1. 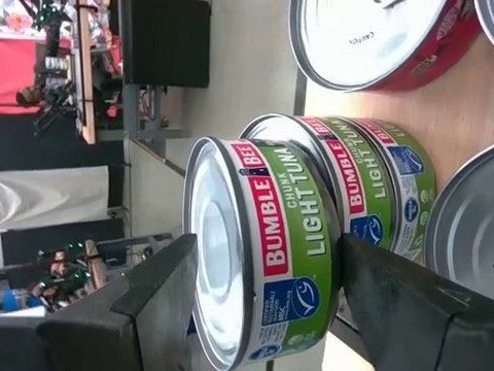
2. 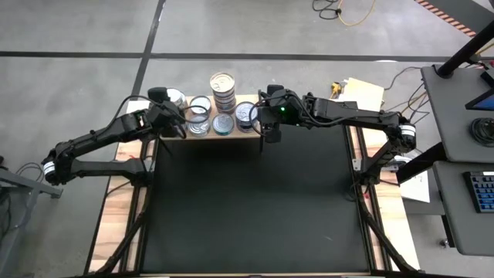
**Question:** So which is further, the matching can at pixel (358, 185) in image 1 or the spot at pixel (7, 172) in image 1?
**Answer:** the spot at pixel (7, 172) in image 1

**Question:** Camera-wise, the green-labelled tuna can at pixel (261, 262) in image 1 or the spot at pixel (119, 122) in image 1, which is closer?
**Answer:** the green-labelled tuna can at pixel (261, 262) in image 1

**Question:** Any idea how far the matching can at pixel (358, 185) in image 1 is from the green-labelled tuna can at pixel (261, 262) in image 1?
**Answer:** 0.053 meters

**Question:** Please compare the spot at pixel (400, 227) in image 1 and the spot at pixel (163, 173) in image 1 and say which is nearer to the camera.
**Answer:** the spot at pixel (400, 227) in image 1

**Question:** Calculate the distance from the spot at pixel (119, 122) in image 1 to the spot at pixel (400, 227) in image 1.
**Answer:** 2.992 meters

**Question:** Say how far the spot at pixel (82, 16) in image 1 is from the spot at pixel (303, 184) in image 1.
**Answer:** 2.699 meters

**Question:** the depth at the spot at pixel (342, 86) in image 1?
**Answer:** 0.152 meters

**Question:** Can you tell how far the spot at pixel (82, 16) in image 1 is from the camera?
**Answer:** 2.254 meters

